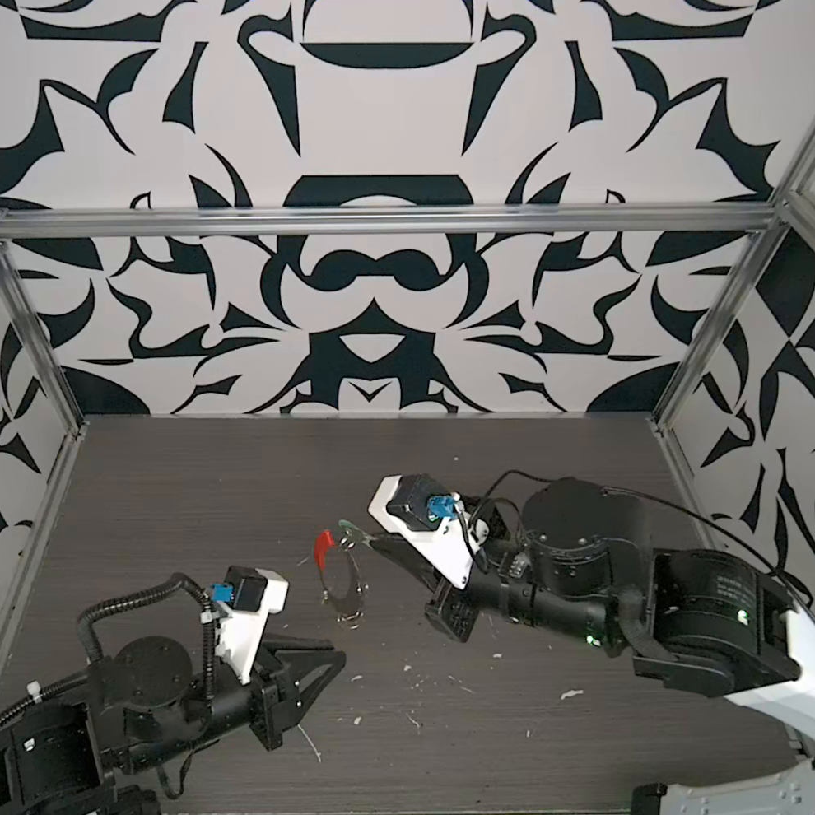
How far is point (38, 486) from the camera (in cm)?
118.2
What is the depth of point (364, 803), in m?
0.798
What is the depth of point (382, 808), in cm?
78.9
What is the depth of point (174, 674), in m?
0.446
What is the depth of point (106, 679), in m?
0.434
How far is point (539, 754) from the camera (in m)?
0.834
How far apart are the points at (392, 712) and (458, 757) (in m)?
0.104
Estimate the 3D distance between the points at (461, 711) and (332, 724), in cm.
18.0
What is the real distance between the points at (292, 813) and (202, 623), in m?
0.422
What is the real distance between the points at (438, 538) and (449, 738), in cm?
54.6
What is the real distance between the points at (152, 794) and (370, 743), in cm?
28.8
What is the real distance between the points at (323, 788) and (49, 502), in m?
0.726
